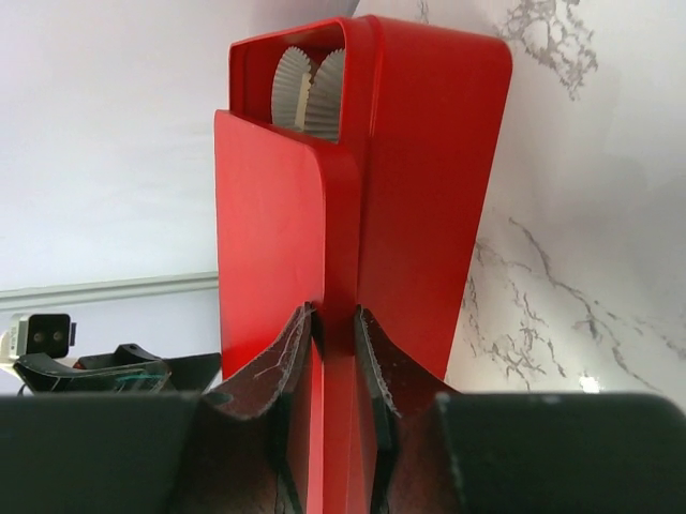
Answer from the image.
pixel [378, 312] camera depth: 0.17 m
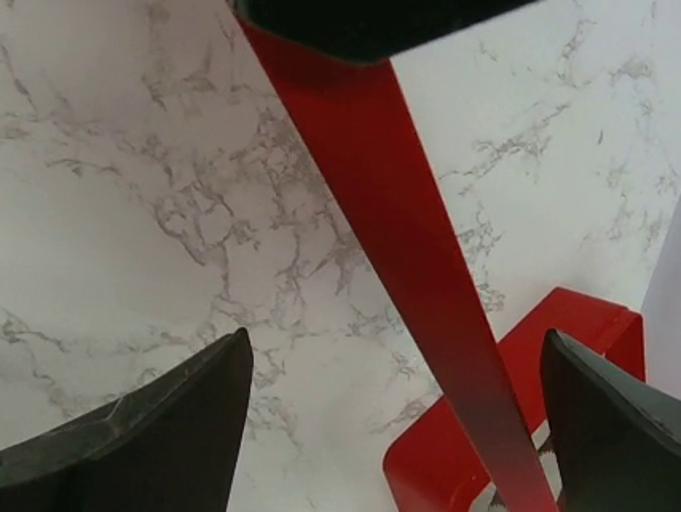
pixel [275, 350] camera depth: 0.30 m
